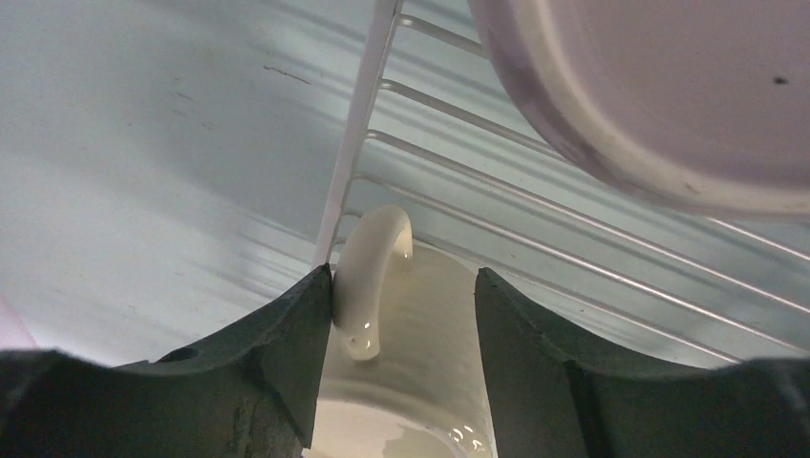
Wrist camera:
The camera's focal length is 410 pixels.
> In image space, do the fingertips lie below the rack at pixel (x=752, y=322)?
No.
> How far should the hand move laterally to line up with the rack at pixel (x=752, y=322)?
About 21.3 centimeters right.
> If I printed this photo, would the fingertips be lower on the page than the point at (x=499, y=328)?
No.
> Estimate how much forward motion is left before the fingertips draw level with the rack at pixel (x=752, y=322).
Something like 3.1 centimeters.
